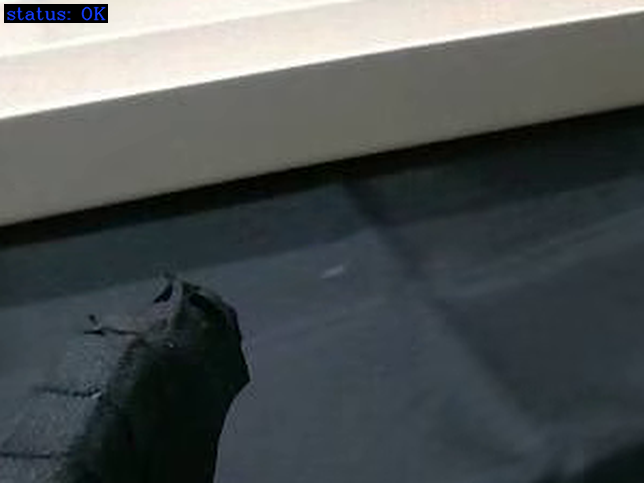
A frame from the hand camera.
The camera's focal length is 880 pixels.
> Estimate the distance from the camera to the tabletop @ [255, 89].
Approx. 235 mm
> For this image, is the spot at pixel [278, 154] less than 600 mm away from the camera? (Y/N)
Y
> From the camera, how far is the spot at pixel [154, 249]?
Approx. 229 mm
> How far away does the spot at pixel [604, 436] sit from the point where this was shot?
Approx. 168 mm
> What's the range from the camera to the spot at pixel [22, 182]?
Approx. 227 mm
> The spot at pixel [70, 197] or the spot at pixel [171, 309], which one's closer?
The spot at pixel [171, 309]
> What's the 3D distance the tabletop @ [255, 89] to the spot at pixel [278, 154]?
Approx. 21 mm
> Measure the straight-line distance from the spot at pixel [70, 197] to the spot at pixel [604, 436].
Approx. 145 mm
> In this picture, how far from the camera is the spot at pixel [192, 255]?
Approx. 227 mm
